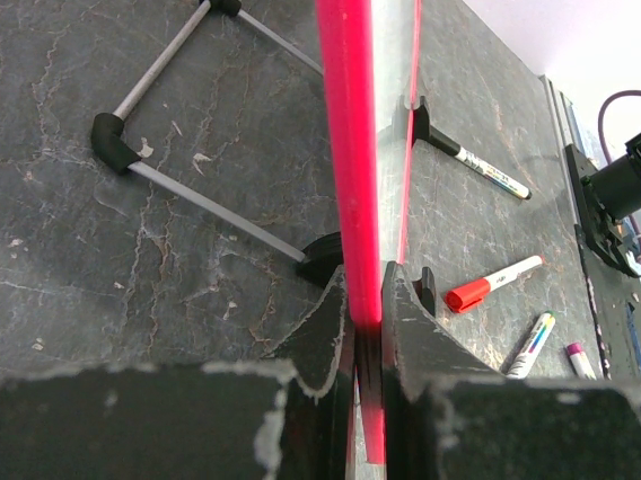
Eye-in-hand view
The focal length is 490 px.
1. Which way is the marker at 526,356 from the gripper, left or right?
right
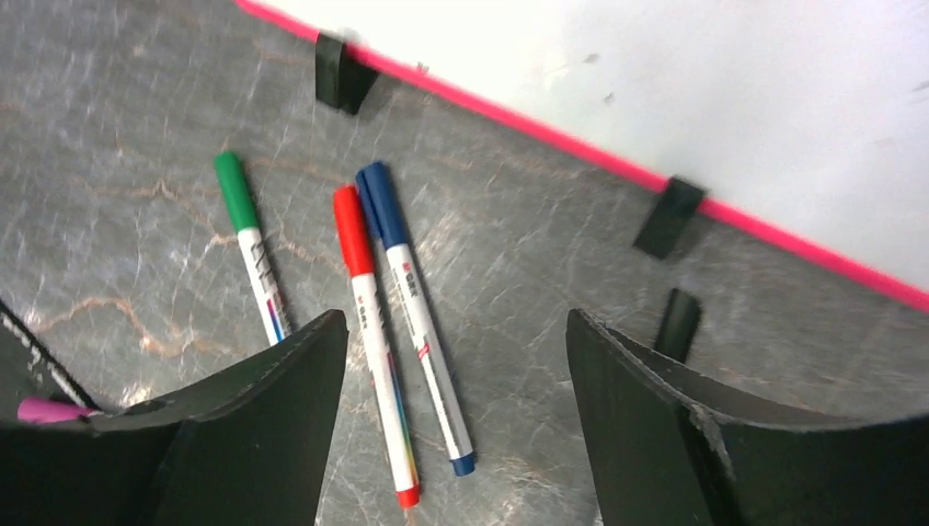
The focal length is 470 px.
2. Which way is the blue cap at 373,181 from the gripper, left or right?
left
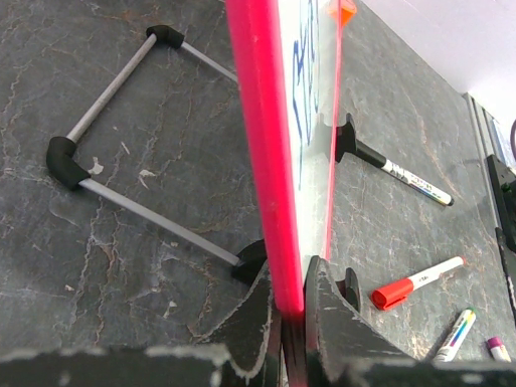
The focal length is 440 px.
3. Which way is the marker at 393,292 from the gripper, left or right?
right
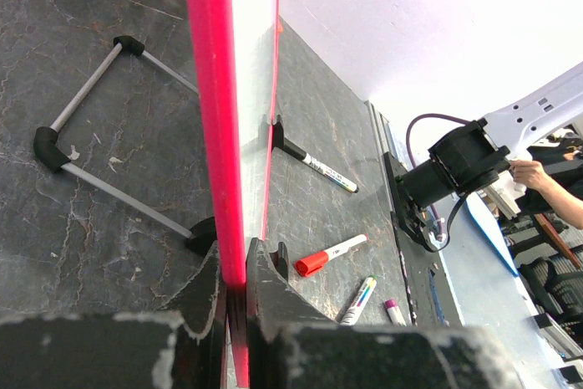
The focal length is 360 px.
4. Which way is the marker at 356,308 from the gripper, left or right?
right
